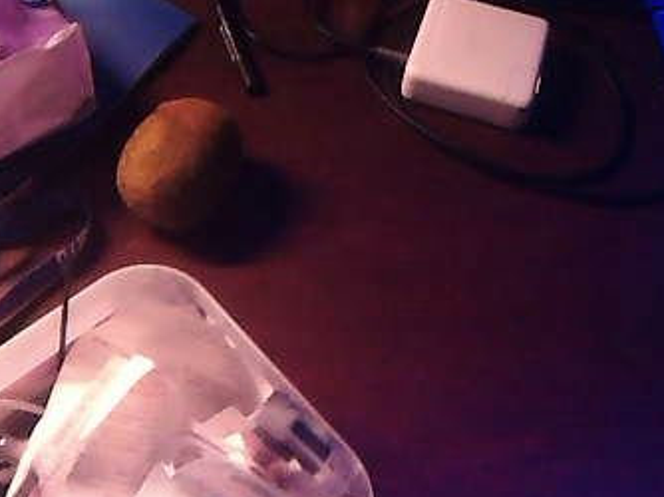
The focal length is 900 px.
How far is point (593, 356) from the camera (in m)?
0.461
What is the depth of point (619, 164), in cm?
53.9
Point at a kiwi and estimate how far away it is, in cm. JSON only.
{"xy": [177, 164], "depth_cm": 44.9}
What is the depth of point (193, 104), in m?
0.468
